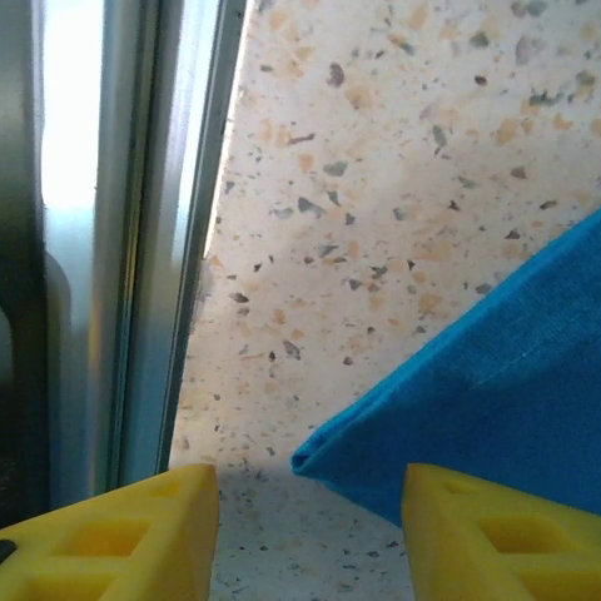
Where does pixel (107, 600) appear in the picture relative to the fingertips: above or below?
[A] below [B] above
A

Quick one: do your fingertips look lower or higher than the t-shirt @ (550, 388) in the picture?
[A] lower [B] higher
A

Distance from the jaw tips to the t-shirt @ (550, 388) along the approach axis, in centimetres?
0.7 cm

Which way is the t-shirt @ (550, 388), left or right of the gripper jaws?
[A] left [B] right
B

